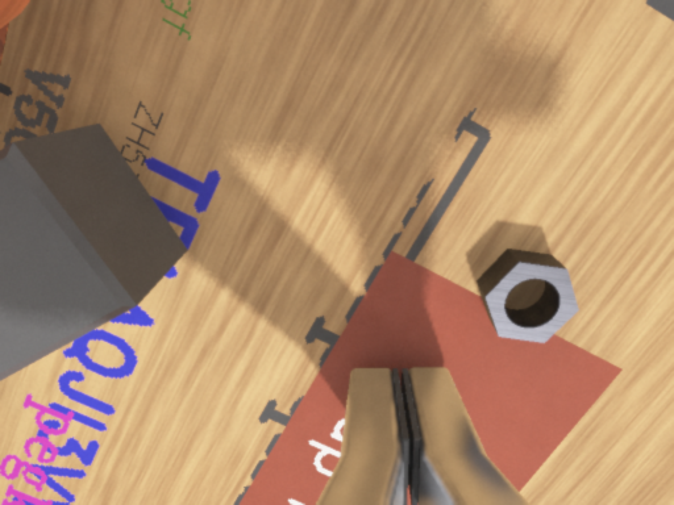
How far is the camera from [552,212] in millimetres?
103

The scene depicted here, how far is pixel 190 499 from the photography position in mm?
131

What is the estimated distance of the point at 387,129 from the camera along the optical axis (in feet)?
0.32

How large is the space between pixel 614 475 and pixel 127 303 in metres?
0.12

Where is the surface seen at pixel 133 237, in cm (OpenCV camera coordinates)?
(-3.5, -0.3, 9.0)

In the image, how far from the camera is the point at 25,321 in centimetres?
8.2

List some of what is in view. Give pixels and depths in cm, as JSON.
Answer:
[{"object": "nut", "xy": [536, 314], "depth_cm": 10.6}, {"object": "block", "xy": [73, 242], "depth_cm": 7.7}]

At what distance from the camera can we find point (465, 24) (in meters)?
0.09

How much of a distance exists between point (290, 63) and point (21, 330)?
2.53 inches

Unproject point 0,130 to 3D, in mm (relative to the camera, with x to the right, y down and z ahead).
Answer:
(-66, -24, 101)

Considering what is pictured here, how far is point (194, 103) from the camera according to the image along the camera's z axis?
9.8 centimetres

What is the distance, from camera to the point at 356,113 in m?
0.10

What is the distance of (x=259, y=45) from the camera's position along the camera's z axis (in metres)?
0.09
